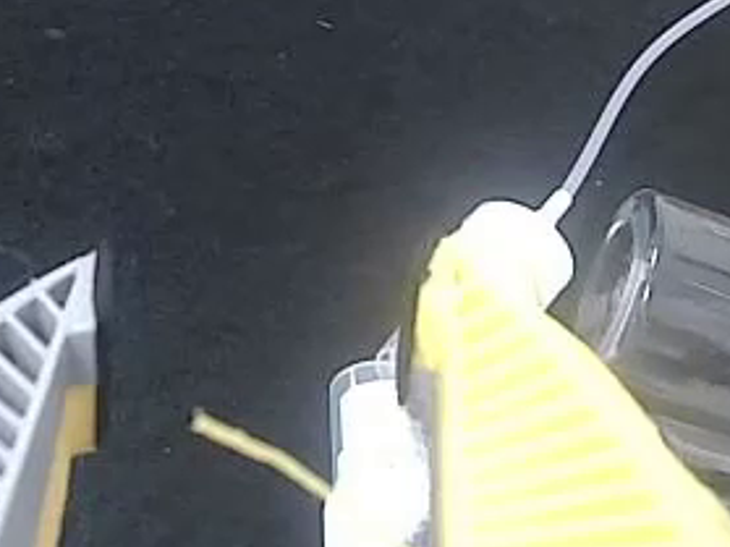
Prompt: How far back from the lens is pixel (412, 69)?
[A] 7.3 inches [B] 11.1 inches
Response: [B]

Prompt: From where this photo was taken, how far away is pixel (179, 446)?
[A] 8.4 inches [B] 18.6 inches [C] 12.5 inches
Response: [A]

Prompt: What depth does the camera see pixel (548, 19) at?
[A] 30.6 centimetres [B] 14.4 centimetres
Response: [A]

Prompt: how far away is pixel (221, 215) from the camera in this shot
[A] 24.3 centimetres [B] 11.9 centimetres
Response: [A]

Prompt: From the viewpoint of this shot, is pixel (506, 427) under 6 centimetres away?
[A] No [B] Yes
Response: [A]

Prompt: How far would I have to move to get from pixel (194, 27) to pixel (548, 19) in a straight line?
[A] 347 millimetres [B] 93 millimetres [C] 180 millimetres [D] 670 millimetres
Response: [B]

